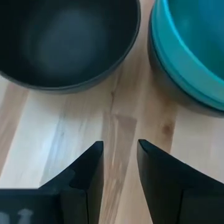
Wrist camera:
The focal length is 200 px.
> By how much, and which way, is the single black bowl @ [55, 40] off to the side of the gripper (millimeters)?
64 millimeters left.
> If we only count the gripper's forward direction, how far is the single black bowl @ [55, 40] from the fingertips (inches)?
Around 6.2 inches.
